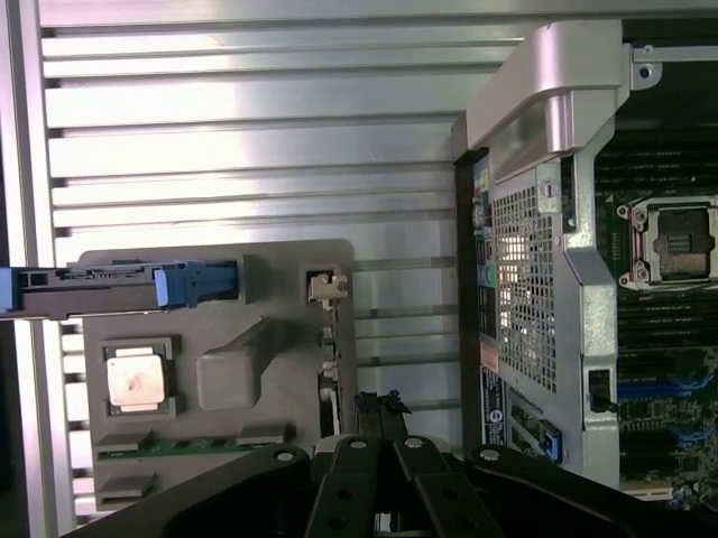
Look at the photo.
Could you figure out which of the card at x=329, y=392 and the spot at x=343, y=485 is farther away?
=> The card at x=329, y=392.
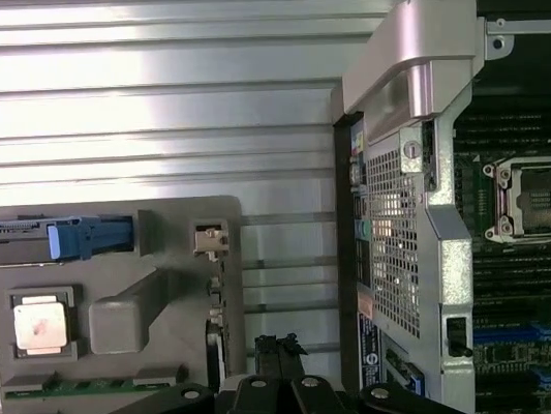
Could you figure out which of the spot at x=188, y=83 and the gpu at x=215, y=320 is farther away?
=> The spot at x=188, y=83.
